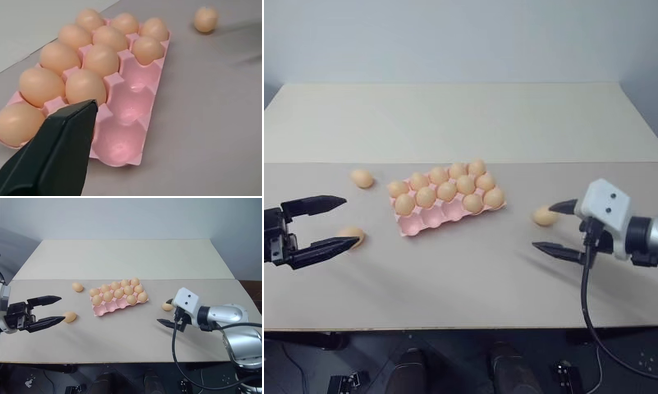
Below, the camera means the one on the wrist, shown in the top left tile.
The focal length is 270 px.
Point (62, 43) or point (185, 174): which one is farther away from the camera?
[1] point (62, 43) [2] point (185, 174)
[1]
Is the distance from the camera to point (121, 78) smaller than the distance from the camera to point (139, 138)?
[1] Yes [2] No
[2]
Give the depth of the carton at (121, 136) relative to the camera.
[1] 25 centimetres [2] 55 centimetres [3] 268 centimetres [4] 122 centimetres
[1]
